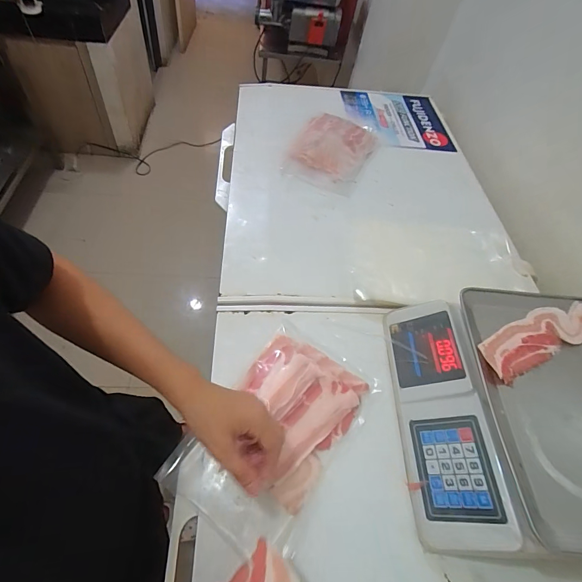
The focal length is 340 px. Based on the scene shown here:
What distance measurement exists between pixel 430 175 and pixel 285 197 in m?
0.380

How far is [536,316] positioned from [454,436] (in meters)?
0.231

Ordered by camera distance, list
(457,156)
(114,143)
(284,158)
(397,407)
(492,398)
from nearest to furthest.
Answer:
(492,398)
(397,407)
(284,158)
(457,156)
(114,143)

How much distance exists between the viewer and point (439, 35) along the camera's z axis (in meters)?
1.290

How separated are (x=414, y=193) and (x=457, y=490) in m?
0.610

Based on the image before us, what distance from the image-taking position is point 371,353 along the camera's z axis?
0.603 meters

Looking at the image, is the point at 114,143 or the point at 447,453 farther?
the point at 114,143

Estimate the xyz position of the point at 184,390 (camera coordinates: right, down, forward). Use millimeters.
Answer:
(-129, 115, 408)

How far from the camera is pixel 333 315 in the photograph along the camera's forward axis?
2.089ft

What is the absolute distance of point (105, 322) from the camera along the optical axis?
40.8 centimetres

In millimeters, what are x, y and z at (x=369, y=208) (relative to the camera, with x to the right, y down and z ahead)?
(178, -198, 789)

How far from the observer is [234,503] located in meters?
0.470

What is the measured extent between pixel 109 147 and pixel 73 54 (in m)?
0.529

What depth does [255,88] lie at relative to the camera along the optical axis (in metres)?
1.049

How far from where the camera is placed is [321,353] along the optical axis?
585mm

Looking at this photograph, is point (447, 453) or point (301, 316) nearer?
point (447, 453)

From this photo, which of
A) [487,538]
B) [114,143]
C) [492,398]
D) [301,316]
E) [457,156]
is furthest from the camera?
[114,143]

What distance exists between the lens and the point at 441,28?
127.1 centimetres

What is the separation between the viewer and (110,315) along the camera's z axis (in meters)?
0.411

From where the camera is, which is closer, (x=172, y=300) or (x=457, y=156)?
(x=457, y=156)

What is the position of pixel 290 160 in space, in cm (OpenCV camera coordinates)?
(-0.4, -33.1, 82.3)

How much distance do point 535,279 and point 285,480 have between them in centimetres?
66.5

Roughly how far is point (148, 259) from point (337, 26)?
179.4 cm
